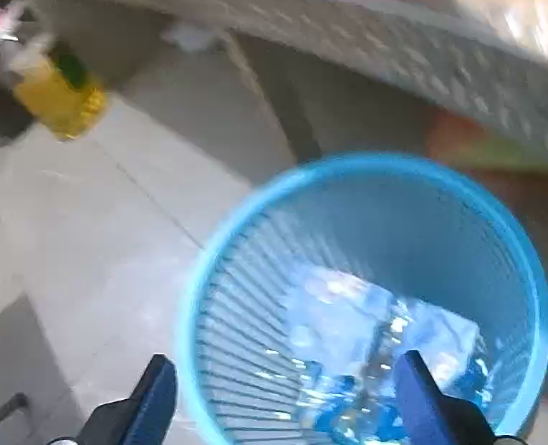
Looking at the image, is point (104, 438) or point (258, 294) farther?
point (258, 294)

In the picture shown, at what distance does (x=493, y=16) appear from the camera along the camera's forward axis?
162 millimetres

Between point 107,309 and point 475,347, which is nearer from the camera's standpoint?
point 475,347

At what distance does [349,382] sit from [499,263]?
14.9 cm

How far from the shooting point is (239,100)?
2.430 feet

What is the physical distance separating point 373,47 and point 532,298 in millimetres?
181

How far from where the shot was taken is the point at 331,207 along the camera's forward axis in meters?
0.370

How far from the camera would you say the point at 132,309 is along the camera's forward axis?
0.596 metres

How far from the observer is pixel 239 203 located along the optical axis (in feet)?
2.058

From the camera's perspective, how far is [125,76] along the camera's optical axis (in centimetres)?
93.6

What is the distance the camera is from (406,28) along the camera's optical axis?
0.196 meters

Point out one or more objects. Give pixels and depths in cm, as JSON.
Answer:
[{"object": "wrappers", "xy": [376, 336], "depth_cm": 32.2}]

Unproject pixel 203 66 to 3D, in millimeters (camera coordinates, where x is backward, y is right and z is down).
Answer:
(-838, -141, -314)

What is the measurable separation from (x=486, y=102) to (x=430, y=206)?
15.0cm

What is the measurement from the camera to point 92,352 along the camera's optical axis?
23.05 inches

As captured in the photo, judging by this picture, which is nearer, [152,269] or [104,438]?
[104,438]

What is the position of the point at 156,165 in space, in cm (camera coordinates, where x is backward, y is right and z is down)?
(-73.7, -20.2, -9.9)

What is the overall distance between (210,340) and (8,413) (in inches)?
19.21
